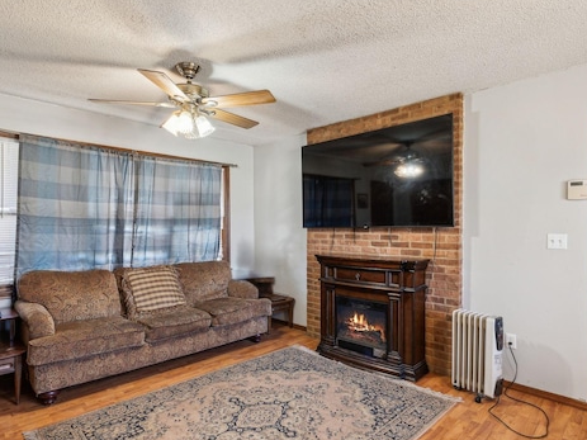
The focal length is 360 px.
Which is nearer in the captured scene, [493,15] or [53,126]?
[493,15]

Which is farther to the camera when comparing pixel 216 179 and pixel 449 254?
pixel 216 179

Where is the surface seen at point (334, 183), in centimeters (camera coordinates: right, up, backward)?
(42, 38, -386)

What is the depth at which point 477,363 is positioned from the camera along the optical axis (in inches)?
106

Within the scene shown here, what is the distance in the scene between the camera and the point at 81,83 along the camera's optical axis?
280 cm

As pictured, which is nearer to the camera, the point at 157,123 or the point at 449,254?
the point at 449,254

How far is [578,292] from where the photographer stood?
2.64 meters

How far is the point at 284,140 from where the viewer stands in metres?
4.65

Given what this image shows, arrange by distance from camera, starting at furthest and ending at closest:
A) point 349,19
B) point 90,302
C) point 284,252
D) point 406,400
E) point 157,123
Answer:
point 284,252 > point 157,123 > point 90,302 > point 406,400 > point 349,19

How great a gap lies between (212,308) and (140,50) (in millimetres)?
2323

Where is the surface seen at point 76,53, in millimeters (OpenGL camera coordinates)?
(-1430, 1088, -2339)

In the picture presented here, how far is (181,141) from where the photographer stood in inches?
167

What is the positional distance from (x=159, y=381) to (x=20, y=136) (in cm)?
243

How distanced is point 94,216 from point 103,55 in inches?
66.5

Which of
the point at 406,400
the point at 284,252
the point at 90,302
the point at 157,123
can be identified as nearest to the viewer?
the point at 406,400

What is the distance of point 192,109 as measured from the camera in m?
2.47

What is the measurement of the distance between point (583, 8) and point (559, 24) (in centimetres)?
15

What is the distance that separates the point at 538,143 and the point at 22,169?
13.8ft

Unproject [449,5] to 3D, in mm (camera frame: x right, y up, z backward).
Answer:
(789, 1089, -1940)

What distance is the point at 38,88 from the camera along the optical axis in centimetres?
290

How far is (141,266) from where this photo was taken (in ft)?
12.4

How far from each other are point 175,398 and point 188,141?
2.89 m

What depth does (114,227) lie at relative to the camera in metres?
3.61
